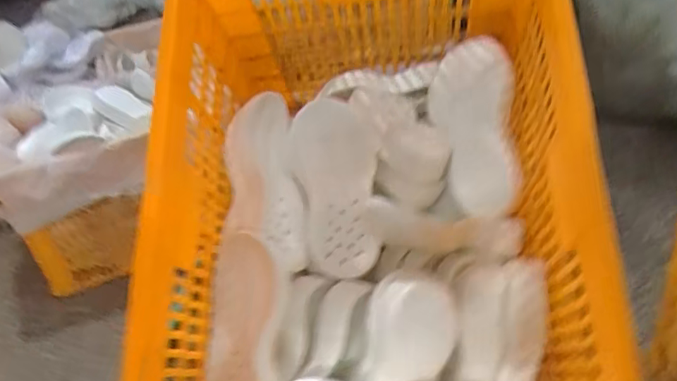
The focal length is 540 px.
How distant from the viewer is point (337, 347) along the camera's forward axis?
0.701 m

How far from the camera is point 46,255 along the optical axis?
1.471 meters

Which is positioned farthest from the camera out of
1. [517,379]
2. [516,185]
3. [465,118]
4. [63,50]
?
[63,50]

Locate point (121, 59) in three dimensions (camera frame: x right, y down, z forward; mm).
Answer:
(-771, -465, 1929)

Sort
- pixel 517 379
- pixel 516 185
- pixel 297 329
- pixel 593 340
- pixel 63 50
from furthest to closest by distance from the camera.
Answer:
pixel 63 50, pixel 516 185, pixel 297 329, pixel 517 379, pixel 593 340

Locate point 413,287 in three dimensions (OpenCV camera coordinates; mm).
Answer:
(91, 117, 654)

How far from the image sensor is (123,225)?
1.404 m

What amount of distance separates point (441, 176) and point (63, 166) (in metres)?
1.009

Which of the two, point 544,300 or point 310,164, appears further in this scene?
point 310,164

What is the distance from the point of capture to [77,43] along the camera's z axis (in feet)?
6.228

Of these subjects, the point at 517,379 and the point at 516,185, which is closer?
the point at 517,379

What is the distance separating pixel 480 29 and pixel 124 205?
3.154 ft

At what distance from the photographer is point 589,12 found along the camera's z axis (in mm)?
2594

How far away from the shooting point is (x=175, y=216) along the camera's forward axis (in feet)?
2.133

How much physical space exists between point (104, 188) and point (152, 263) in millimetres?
875

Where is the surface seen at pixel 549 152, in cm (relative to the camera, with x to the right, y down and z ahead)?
(27.6, -4.9, 70.8)

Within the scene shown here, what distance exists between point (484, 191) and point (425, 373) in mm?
285

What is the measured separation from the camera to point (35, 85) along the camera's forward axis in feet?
5.594

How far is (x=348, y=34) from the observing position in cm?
86.7

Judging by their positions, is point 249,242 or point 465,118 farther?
point 465,118

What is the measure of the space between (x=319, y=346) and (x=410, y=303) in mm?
136

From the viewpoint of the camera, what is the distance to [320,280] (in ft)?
2.429

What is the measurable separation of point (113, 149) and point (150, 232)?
2.791ft
